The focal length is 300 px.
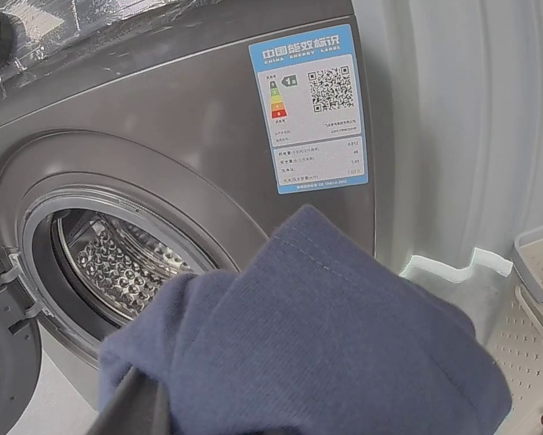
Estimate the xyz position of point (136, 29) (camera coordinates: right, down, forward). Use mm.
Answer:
(-89, -134, 170)

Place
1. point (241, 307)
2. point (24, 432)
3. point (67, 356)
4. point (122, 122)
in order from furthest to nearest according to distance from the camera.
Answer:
point (24, 432)
point (67, 356)
point (122, 122)
point (241, 307)

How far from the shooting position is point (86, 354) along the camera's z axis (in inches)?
18.04

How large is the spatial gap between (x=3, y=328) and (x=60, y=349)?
147 mm

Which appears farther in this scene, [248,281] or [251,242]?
[251,242]

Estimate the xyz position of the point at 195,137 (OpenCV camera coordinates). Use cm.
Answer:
(-5.6, -6.1, 21.7)

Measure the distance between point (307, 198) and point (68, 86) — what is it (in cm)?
21.9

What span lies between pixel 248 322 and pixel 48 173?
0.307 m

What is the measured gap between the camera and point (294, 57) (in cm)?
18.2

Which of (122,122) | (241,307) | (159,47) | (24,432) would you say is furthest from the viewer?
(24,432)

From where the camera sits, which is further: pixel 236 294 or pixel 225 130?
pixel 225 130

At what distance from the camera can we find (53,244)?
39.1 centimetres

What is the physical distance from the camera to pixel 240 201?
24.4 cm

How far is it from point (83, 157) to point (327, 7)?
245 millimetres

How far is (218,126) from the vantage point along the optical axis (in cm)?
21.0

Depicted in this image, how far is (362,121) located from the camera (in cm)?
20.2

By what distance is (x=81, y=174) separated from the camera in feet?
0.843

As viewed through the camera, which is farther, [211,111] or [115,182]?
[115,182]

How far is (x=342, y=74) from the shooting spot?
186mm

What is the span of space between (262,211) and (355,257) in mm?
158

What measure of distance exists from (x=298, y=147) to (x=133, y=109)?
5.14 inches

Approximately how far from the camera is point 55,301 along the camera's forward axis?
0.386 meters

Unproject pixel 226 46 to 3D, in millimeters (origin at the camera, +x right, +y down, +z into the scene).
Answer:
(-25, -113, 178)
